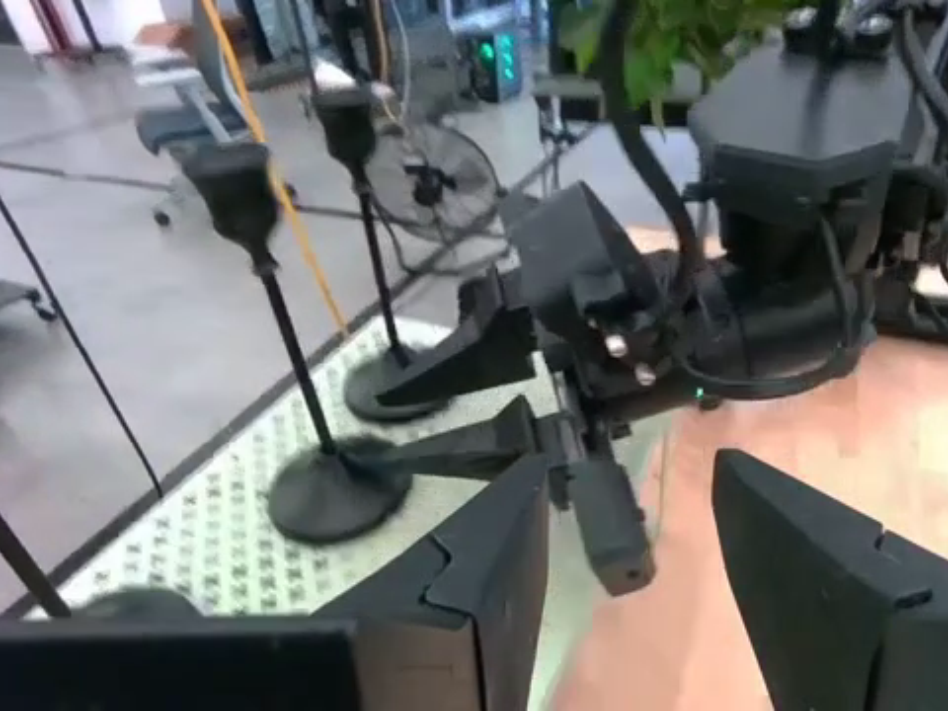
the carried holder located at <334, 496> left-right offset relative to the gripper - 12 centimeters to the left
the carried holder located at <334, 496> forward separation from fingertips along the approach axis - 16 centimeters
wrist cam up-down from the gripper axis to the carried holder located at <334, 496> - 11 centimeters down
